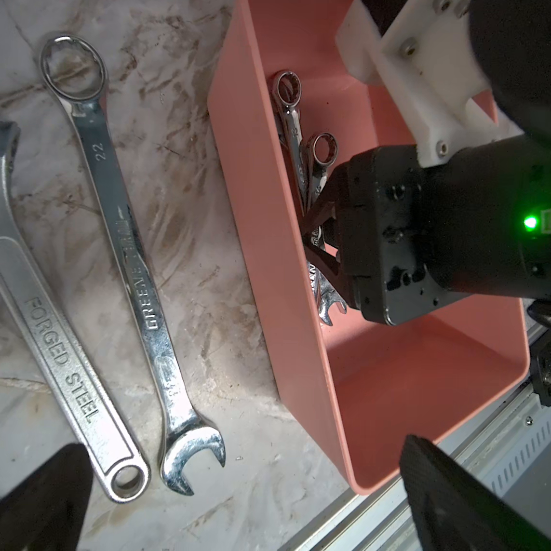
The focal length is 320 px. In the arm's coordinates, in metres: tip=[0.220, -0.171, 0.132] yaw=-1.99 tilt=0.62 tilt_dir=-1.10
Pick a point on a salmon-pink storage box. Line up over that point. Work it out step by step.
Salmon-pink storage box: at (372, 383)
Spot straight below the gripper: (169, 359)
Error right in the picture ≈ 0.146 m
Error up in the picture ≈ -0.028 m
Picture right, in the arm's axes = (cos(yaw), sin(yaw)) = (cos(-1.99), sin(-1.99)) = (-0.407, -0.913)
Picture up, in the arm's axes = (-sin(yaw), cos(yaw)) = (0.913, -0.407)
Move = error right × picture right + error up × picture up = 0.146 × (-0.407, -0.913) + (-0.028) × (0.913, -0.407) = (-0.085, -0.122) m
New position = tip + move = (0.220, -0.171) + (-0.085, -0.122) = (0.135, -0.293) m
Distance to move = √((-0.085)² + (-0.122)²) = 0.149 m
Already lined up (within 0.02 m)? 0.149 ≥ 0.02, so no
